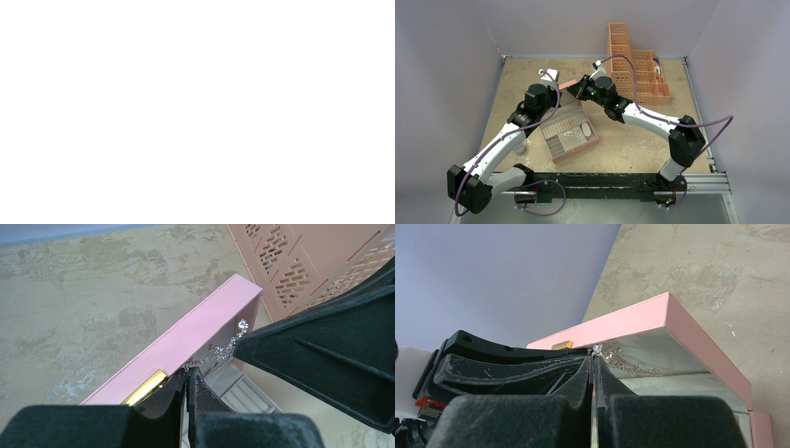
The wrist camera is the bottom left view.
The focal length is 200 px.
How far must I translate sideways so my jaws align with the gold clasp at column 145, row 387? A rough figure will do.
Left 1in.
